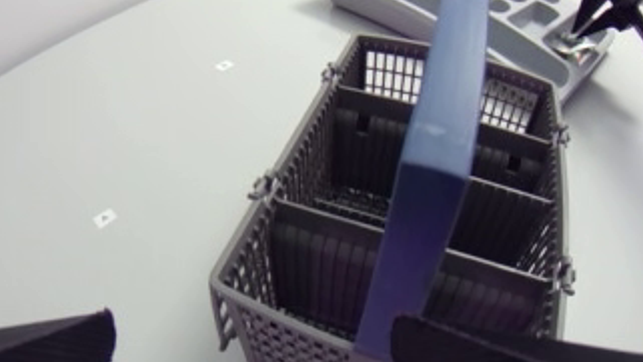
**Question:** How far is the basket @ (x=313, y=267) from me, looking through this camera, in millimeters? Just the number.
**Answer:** 230

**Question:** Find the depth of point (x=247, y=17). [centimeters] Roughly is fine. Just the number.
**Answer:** 59

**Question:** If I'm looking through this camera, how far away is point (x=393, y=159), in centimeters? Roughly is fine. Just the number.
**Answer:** 30

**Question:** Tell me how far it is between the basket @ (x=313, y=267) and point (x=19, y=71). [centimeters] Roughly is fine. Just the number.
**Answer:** 55

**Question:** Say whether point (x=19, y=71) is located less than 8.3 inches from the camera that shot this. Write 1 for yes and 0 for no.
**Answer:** 0

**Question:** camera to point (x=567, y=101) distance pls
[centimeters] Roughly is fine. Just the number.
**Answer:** 47

